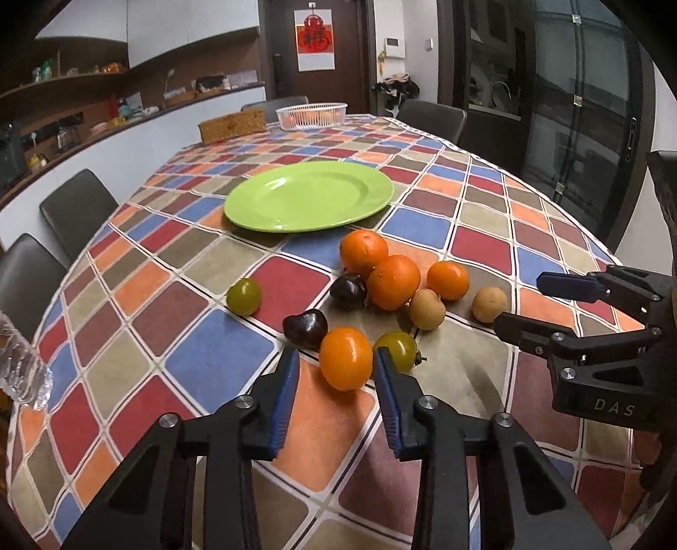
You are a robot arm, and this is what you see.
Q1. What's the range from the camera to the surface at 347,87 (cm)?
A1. 190.1

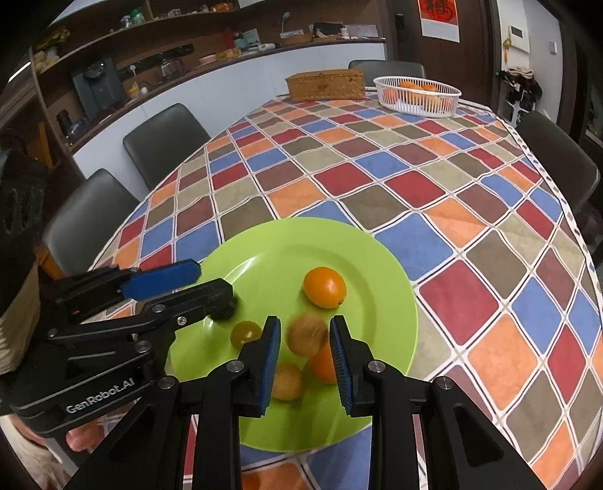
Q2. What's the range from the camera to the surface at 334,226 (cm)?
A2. 23.3

